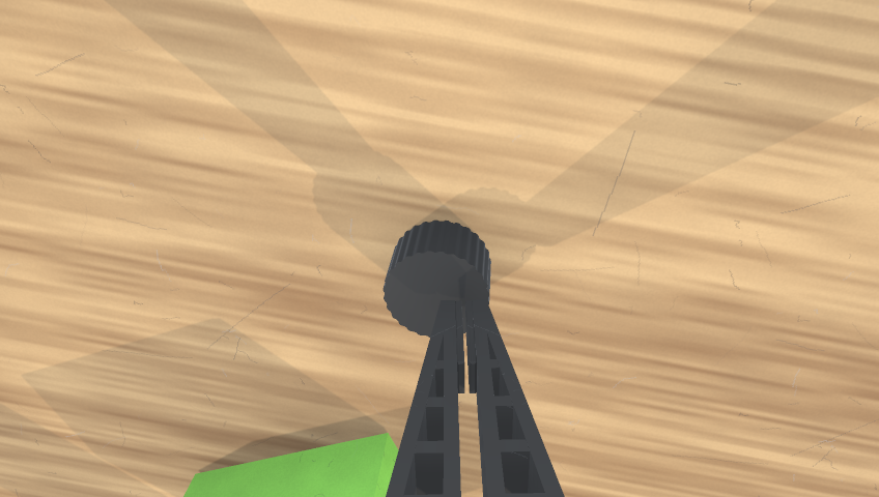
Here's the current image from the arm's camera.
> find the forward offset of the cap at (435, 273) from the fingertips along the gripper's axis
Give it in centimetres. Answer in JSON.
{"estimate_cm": 0.6}
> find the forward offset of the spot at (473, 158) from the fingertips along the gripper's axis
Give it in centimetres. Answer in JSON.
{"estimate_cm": 2.1}
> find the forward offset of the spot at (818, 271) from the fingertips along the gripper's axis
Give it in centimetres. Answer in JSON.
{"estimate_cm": 1.4}
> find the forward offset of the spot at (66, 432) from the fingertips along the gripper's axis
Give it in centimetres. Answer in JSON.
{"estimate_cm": 4.3}
